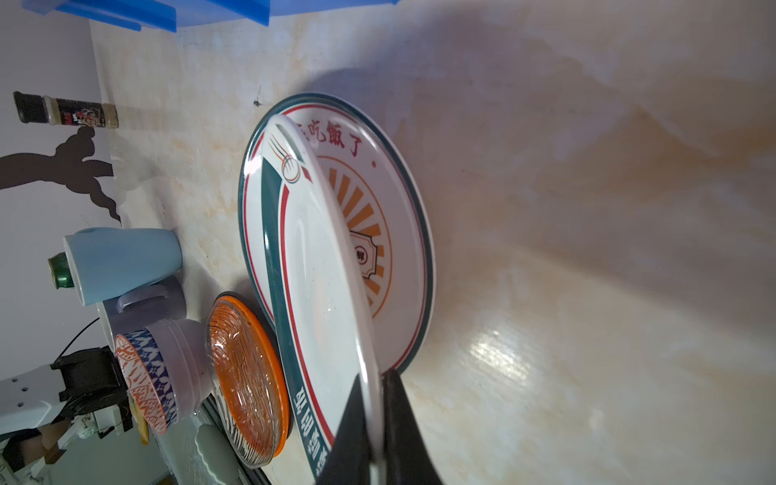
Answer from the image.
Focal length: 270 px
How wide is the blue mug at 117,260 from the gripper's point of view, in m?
About 0.075 m
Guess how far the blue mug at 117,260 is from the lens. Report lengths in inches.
About 13.1 in
